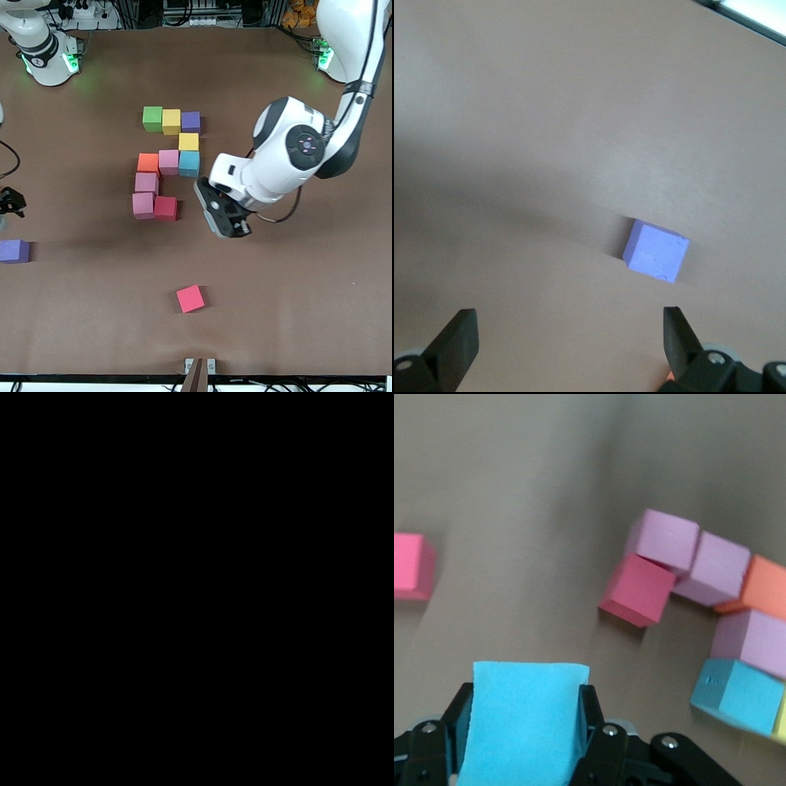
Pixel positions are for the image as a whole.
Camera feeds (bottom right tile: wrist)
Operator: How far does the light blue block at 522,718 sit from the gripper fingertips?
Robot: 2.6cm.
